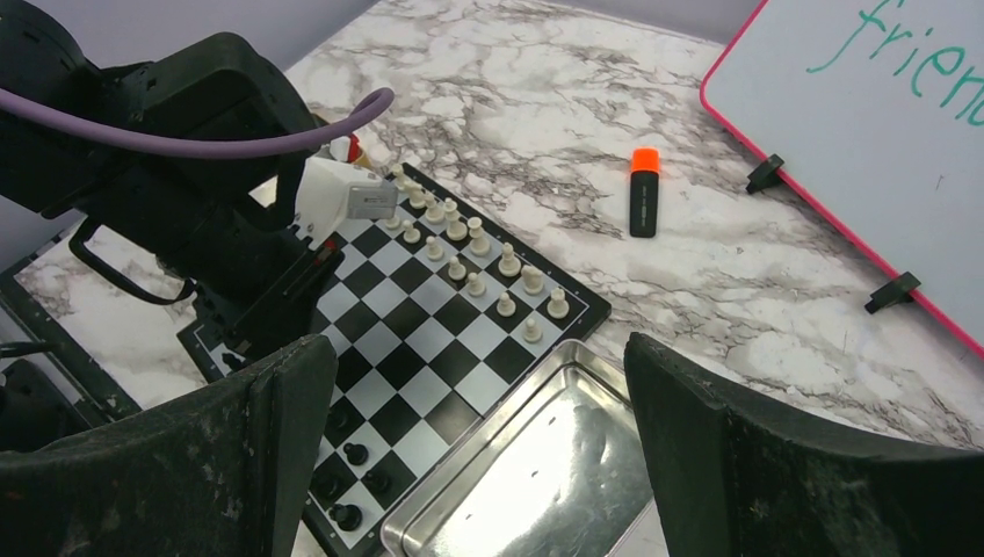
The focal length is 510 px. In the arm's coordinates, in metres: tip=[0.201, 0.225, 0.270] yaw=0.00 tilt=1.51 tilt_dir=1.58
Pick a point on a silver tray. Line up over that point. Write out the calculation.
Silver tray: at (537, 490)
Where the gripper would land: (533, 520)
Error right in the picture: about 0.003 m
Error up in the picture: about 0.020 m
Picture right, in the arm's axes = (cos(yaw), sin(yaw)) = (cos(0.00), sin(0.00)) = (1.000, 0.000)
Picture up, in the arm's axes = (-sin(yaw), cos(yaw)) = (0.000, 1.000)
Move = error right * picture right + error up * picture up = 0.003 * (1.000, 0.000) + 0.020 * (0.000, 1.000) = (0.003, 0.020) m
Target = tip + move = (0.201, 0.225) + (0.003, 0.020) = (0.204, 0.245) m
Distance to move = sqrt(0.003^2 + 0.020^2) = 0.02022 m
Lined up to begin with (within 0.02 m)? 0.02022 >= 0.02, so no
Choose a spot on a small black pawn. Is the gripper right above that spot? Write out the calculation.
Small black pawn: at (342, 513)
Where the gripper would land: (533, 520)
Error right in the picture: about -0.128 m
Error up in the picture: about 0.001 m
Picture right, in the arm's axes = (cos(yaw), sin(yaw)) = (cos(0.00), sin(0.00)) = (1.000, 0.000)
Picture up, in the arm's axes = (-sin(yaw), cos(yaw)) = (0.000, 1.000)
Move = error right * picture right + error up * picture up = -0.128 * (1.000, 0.000) + 0.001 * (0.000, 1.000) = (-0.128, 0.001) m
Target = tip + move = (0.201, 0.225) + (-0.128, 0.001) = (0.073, 0.226) m
Distance to move = sqrt((-0.128)^2 + 0.001^2) = 0.128 m
Lined up (within 0.02 m)? 0.128 >= 0.02, so no
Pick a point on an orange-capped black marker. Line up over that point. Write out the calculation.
Orange-capped black marker: at (644, 179)
Where the gripper would land: (533, 520)
Error right in the picture: about 0.123 m
Error up in the picture: about 0.300 m
Picture right, in the arm's axes = (cos(yaw), sin(yaw)) = (cos(0.00), sin(0.00)) = (1.000, 0.000)
Picture up, in the arm's axes = (-sin(yaw), cos(yaw)) = (0.000, 1.000)
Move = error right * picture right + error up * picture up = 0.123 * (1.000, 0.000) + 0.300 * (0.000, 1.000) = (0.123, 0.300) m
Target = tip + move = (0.201, 0.225) + (0.123, 0.300) = (0.324, 0.525) m
Distance to move = sqrt(0.123^2 + 0.300^2) = 0.324 m
Lined up to begin with (within 0.02 m)? 0.324 >= 0.02, so no
